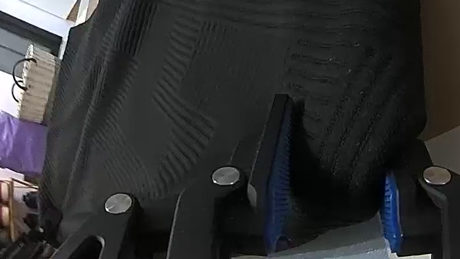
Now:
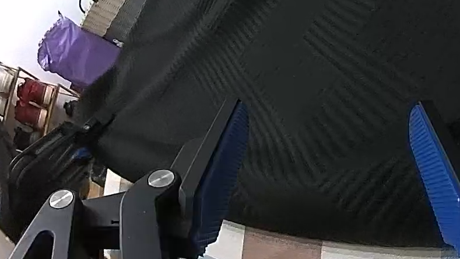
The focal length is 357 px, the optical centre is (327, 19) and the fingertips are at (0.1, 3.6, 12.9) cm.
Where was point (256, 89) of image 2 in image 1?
[132, 149]
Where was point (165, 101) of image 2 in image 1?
[84, 175]
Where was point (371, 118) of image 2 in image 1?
[192, 157]
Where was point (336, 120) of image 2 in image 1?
[174, 164]
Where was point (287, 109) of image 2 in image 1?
[148, 160]
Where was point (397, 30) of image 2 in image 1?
[201, 81]
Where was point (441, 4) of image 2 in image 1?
[225, 52]
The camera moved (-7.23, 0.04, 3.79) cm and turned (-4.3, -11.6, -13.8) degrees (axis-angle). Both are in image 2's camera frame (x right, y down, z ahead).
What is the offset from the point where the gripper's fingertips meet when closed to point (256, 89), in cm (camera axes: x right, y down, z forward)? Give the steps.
Same point in image 1: (132, 149)
Lens distortion: too large to triangulate
Depth ≈ 22.9 cm
Right of the camera ≈ -4.7 cm
Down from the camera ≈ 4.7 cm
Offset = (right, down, depth) - fingertips = (-4.7, 4.7, 22.9) - (0.1, 3.6, 12.9) = (-4.8, 1.1, 10.0) cm
Is that point where the fingertips would close? no
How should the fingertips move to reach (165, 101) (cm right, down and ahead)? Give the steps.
Same point in image 1: (84, 175)
Lens distortion: too large to triangulate
Depth ≈ 30.6 cm
Right of the camera ≈ -15.3 cm
Down from the camera ≈ 7.8 cm
Offset = (right, down, depth) - fingertips = (-15.3, 7.8, 30.6) - (0.1, 3.6, 12.9) = (-15.4, 4.2, 17.7) cm
Is that point where the fingertips would close? no
